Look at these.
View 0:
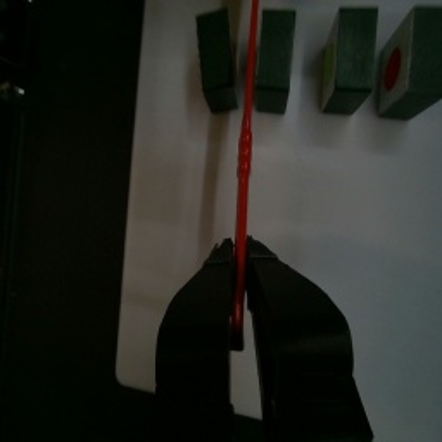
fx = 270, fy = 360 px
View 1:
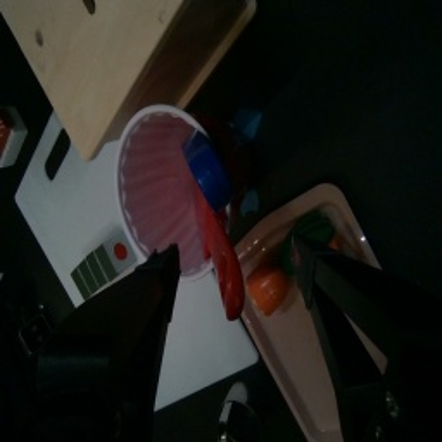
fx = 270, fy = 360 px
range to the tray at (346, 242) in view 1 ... 26.3 cm.
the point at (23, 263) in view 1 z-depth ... 53.1 cm.
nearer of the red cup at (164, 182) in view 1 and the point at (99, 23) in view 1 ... The point at (99, 23) in view 1.
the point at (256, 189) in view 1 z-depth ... 28.8 cm.
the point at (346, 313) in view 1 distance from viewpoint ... 9.4 cm.
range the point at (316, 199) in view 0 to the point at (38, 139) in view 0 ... 24.4 cm.
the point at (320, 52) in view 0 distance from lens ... 20.7 cm.
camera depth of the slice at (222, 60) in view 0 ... 17.8 cm.
